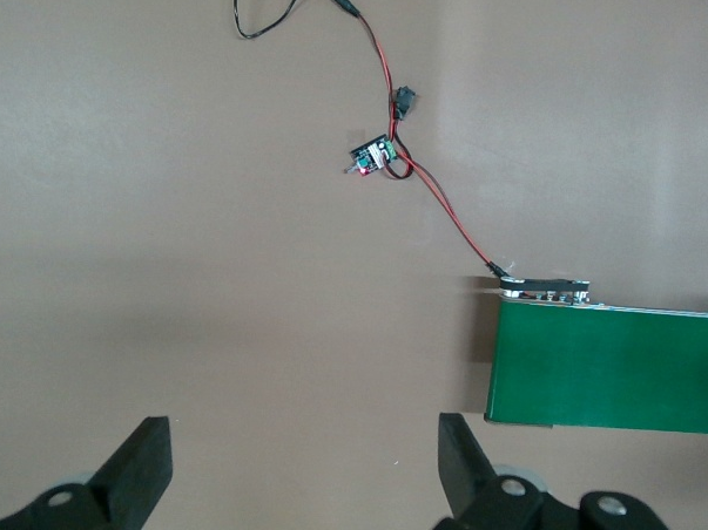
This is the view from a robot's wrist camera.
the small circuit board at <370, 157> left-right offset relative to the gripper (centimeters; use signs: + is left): -5
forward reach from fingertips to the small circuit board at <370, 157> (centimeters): 41
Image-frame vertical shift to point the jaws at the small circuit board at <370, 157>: up
